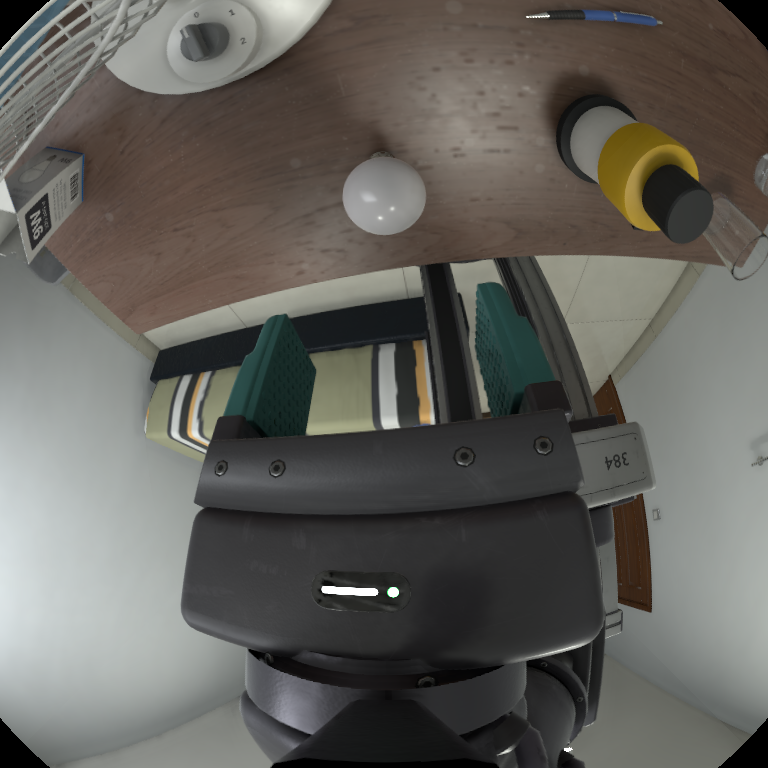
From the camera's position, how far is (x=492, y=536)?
0.163 ft

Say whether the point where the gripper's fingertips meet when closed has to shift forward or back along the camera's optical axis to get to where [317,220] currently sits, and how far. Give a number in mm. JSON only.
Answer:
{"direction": "forward", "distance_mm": 150}

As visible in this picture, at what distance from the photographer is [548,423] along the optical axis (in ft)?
0.203

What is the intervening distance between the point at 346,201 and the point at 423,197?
0.052 metres

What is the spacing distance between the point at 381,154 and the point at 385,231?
3.48 inches

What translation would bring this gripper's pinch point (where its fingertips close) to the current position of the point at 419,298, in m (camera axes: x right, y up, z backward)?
(0.159, 0.363, -1.214)

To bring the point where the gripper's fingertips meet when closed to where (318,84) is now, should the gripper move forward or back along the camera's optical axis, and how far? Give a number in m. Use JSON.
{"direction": "forward", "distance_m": 0.025}

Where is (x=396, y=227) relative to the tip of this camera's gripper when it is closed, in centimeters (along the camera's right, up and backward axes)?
(0.7, 8.3, -5.9)

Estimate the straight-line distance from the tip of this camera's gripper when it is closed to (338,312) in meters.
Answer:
1.322

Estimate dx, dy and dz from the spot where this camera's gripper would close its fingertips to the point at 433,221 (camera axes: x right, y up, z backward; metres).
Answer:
(0.050, 0.146, -0.156)

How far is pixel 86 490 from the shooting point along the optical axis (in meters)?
0.988

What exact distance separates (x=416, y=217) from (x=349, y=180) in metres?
0.052

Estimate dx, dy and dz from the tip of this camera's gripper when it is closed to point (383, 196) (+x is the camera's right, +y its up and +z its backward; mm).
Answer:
(-1, 94, -37)

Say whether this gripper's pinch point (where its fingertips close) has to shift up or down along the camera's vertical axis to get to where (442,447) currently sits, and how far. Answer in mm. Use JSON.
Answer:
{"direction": "down", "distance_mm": 36}

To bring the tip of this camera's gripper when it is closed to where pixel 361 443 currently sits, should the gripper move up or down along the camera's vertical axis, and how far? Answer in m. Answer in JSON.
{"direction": "down", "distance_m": 0.036}

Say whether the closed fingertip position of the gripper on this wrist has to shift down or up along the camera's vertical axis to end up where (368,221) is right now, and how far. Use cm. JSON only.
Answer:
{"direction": "up", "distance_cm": 8.4}

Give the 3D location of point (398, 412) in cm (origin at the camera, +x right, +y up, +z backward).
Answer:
(5.4, -10.7, -114.3)

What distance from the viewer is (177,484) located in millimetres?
1702

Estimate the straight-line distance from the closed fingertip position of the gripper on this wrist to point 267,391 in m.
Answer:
0.056

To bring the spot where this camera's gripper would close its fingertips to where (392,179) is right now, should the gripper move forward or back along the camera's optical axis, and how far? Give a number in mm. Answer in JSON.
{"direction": "forward", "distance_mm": 32}
